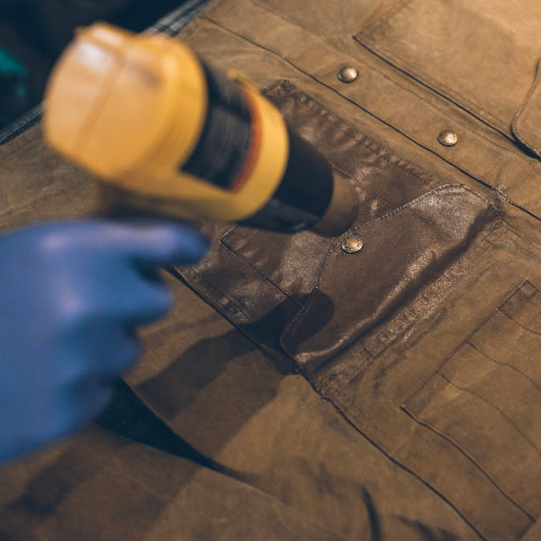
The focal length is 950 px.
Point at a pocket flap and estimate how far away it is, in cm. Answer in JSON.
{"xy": [384, 270], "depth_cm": 64.7}
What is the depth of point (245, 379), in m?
0.64
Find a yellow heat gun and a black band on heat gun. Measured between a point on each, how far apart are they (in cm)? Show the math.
Yellow heat gun: pixel (186, 138), depth: about 50.4 cm
Black band on heat gun: pixel (221, 132), depth: about 51.8 cm
Gap across the image: about 1.8 cm
Depth gap = 51.8 - 50.4 = 1.4 cm
Total distance = sqrt(gap across the image^2 + depth gap^2) = sqrt(1.8^2 + 1.4^2) = 2.3 cm
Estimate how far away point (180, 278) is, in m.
0.68
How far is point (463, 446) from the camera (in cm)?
60.0
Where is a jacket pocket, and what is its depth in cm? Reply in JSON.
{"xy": [330, 278], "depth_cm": 65.2}
